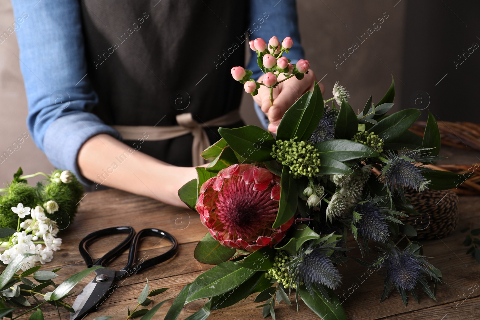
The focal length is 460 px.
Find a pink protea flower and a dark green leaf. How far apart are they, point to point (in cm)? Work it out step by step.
Pink protea flower: pixel (242, 207), depth ~ 58.5 cm
Dark green leaf: pixel (218, 280), depth ~ 59.5 cm
Offset in the image plane ~ 10.1 cm
Depth offset = 59.5 - 58.5 = 1.0 cm
Straight-line distance = sqrt(offset in the image plane**2 + depth offset**2) = sqrt(10.1**2 + 1.0**2) = 10.1 cm
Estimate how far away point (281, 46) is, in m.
0.60
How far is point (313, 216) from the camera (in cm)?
61.5
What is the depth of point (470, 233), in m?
0.76
